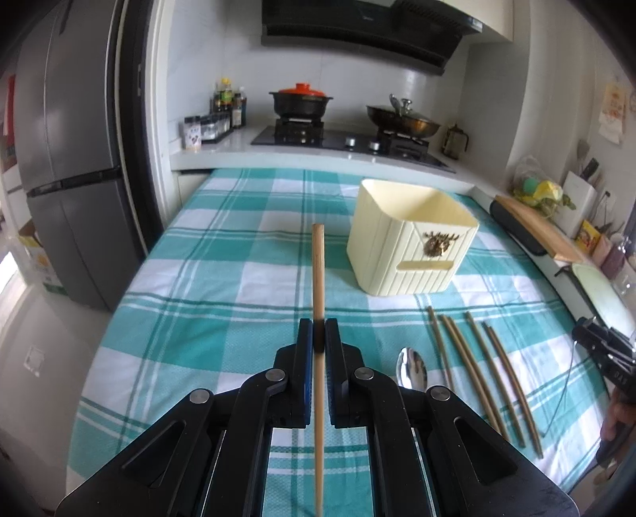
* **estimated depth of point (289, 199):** 55 centimetres
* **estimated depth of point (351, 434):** 19 centimetres
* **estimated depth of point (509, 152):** 71 centimetres
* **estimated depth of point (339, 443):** 18 centimetres
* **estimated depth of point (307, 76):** 94 centimetres
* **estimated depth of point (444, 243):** 29 centimetres
